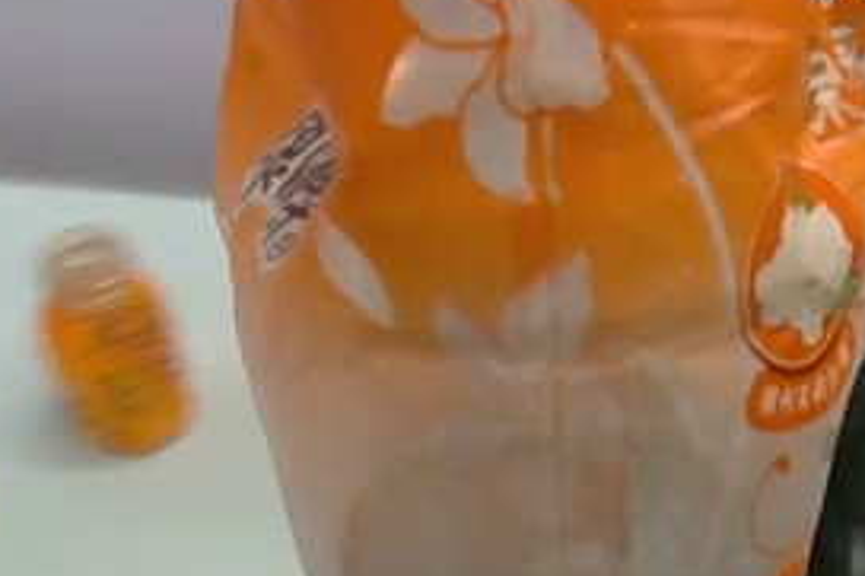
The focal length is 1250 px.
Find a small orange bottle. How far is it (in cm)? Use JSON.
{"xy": [109, 332], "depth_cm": 58.8}
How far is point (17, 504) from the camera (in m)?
0.621
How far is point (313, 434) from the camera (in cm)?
8.5
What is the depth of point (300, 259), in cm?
8.0
